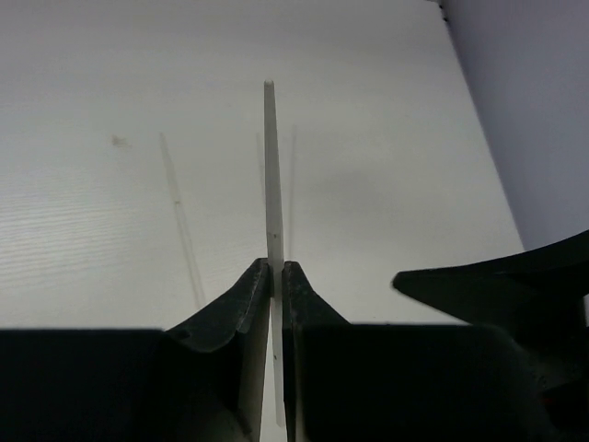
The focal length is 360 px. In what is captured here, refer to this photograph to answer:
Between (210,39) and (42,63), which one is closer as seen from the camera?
(42,63)

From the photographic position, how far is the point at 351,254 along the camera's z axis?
0.48m

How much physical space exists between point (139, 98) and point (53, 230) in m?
0.18

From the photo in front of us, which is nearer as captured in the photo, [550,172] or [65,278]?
[65,278]

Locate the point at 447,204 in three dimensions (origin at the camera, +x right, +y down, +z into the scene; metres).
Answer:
(0.254, -0.035, 0.580)

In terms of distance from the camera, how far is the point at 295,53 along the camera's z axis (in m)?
0.52

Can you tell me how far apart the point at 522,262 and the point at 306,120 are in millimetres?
378

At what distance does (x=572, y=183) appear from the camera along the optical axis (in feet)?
1.95

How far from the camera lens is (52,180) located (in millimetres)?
357

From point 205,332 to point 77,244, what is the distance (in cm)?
33.9

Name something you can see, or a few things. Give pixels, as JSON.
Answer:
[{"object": "thin pale chopstick", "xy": [269, 176]}]

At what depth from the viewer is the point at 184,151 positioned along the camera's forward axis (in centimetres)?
42.1

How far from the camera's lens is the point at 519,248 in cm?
63.0

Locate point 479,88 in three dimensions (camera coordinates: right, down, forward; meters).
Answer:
(0.373, -0.273, 0.707)

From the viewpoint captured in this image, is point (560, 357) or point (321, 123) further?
point (321, 123)

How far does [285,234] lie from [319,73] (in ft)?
0.84

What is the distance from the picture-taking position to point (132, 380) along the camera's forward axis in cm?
3.8

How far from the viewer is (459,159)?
618 millimetres
